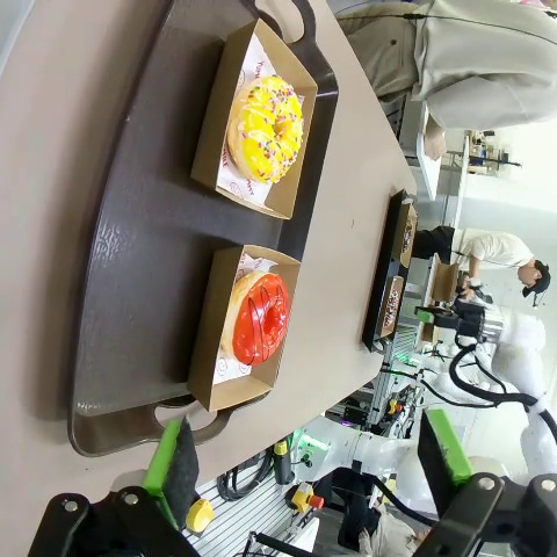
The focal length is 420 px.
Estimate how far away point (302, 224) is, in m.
0.479
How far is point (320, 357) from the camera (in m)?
0.724
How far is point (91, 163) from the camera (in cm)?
22.7
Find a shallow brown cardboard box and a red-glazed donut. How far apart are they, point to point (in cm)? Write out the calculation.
Shallow brown cardboard box: at (280, 202), depth ≈ 40.7 cm
Red-glazed donut: at (257, 322), depth ≈ 39.5 cm
Gap in the image plane ≈ 11.8 cm
Depth gap = 40.7 - 39.5 = 1.2 cm
Total distance = √(gap in the image plane² + depth gap²) = √(11.8² + 1.2²) = 11.9 cm
